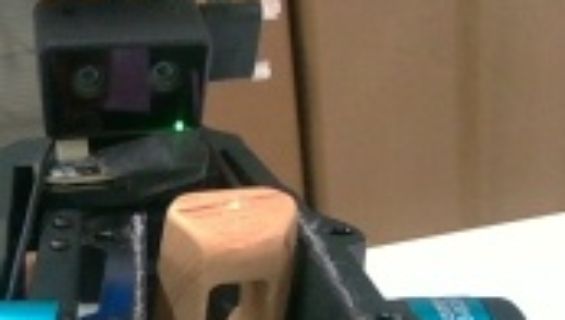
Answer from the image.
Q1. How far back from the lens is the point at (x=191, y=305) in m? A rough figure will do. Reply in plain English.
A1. The estimated depth of the point at (x=191, y=305) from the camera is 0.09 m.

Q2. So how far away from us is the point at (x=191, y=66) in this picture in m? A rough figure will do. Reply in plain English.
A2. The camera sees the point at (x=191, y=66) at a depth of 0.19 m.

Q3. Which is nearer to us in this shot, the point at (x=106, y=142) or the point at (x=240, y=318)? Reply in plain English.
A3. Depth-wise, of the point at (x=106, y=142) and the point at (x=240, y=318), the nearer is the point at (x=240, y=318).

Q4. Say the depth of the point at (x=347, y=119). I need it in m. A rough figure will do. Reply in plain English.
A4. The point at (x=347, y=119) appears at a camera distance of 1.89 m.

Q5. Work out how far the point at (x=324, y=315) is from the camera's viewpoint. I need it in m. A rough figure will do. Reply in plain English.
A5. From the viewpoint of this photo, the point at (x=324, y=315) is 0.09 m away.

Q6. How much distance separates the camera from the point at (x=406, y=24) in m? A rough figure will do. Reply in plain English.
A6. The image puts the point at (x=406, y=24) at a depth of 1.89 m.

